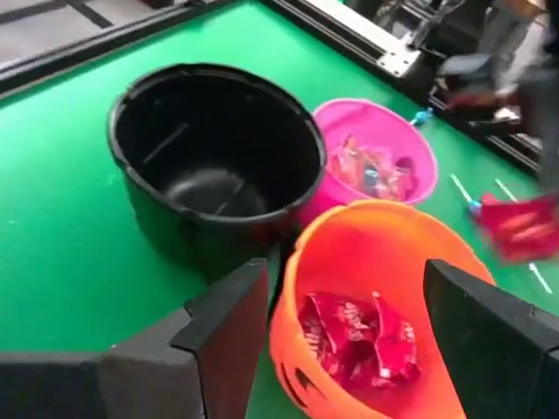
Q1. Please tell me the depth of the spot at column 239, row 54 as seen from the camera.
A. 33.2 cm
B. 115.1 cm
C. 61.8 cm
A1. C

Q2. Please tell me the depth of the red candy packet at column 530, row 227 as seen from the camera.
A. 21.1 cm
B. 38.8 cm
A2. A

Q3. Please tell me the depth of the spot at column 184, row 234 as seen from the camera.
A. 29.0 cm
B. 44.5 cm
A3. A

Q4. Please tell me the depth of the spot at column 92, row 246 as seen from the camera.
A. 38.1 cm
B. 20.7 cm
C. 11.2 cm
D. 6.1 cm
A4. A

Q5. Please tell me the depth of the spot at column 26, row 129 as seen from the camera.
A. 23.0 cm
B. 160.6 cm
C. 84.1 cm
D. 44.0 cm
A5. D

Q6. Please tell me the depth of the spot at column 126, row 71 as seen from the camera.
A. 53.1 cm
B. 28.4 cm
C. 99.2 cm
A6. A

